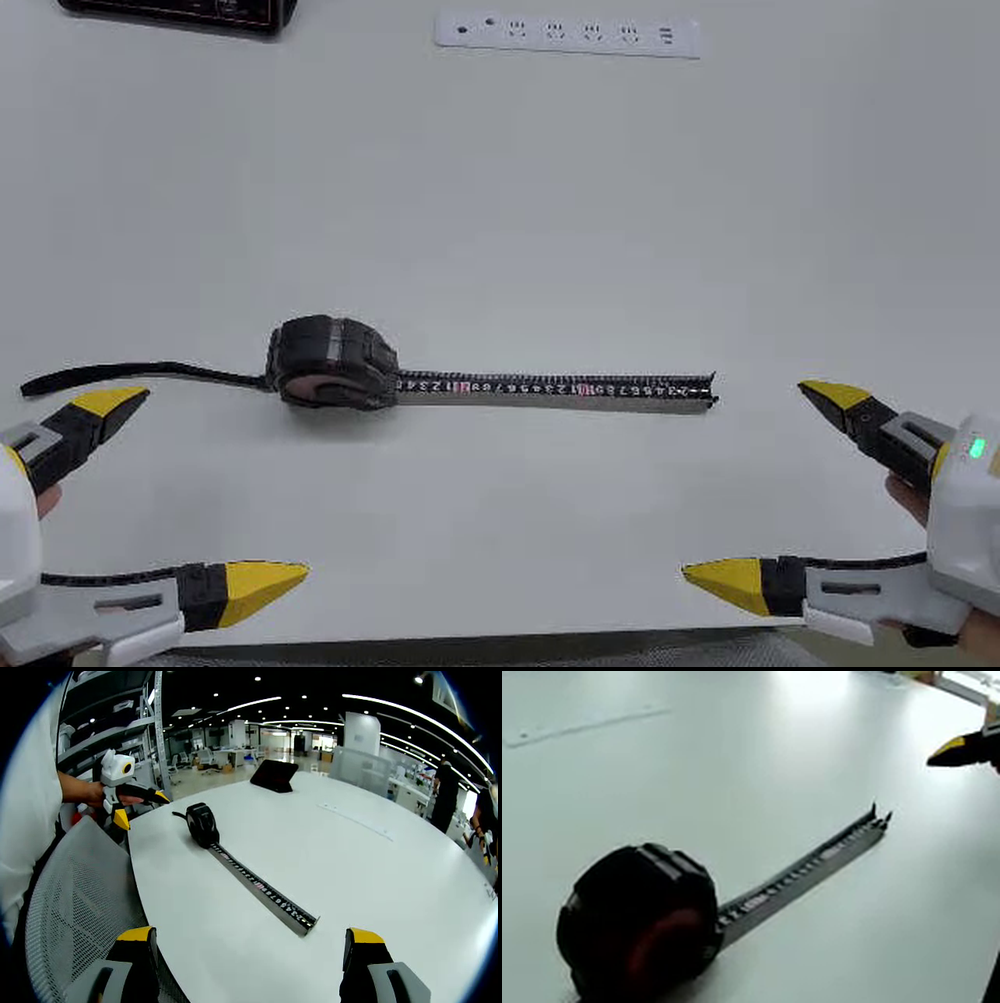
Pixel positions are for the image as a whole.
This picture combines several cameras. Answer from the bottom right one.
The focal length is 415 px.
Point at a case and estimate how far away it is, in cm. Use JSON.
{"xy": [637, 927], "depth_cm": 17.7}
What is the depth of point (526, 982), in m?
0.224
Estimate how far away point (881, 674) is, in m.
1.616
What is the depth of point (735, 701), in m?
0.777
